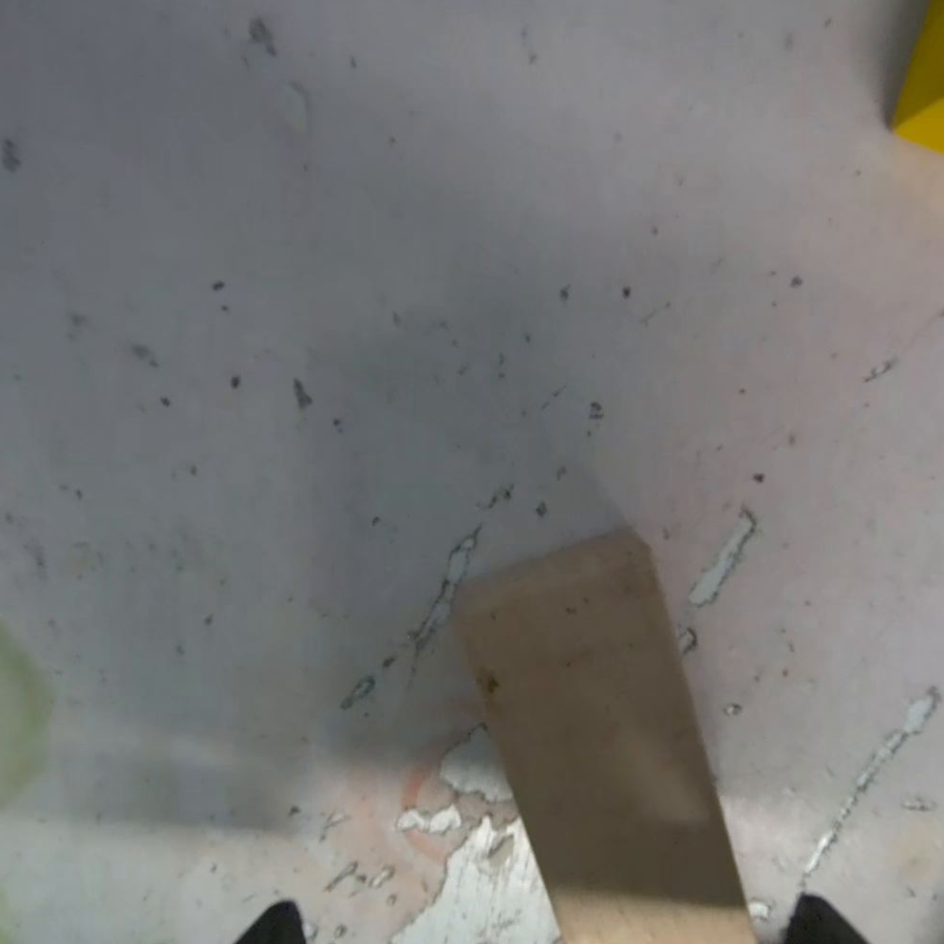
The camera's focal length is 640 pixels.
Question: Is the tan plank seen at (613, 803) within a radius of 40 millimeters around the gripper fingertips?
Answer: yes

